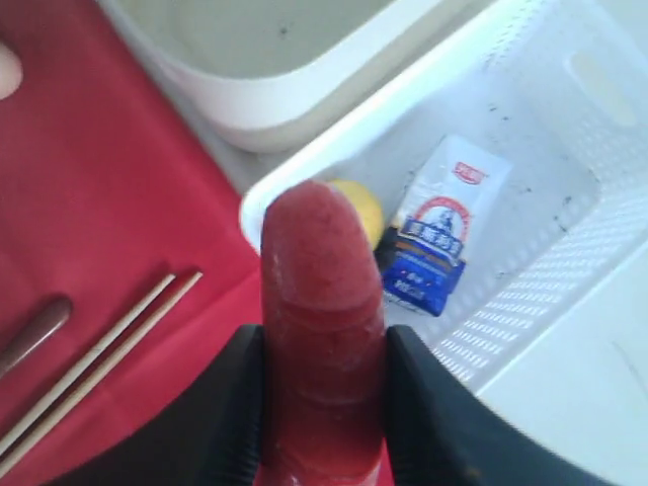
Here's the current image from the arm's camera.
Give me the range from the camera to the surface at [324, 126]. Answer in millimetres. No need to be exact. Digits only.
303
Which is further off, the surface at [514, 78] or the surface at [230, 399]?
surface at [514, 78]
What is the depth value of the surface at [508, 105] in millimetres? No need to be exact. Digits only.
346
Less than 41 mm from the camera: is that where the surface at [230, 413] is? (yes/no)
no
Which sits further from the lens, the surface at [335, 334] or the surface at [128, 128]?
surface at [128, 128]
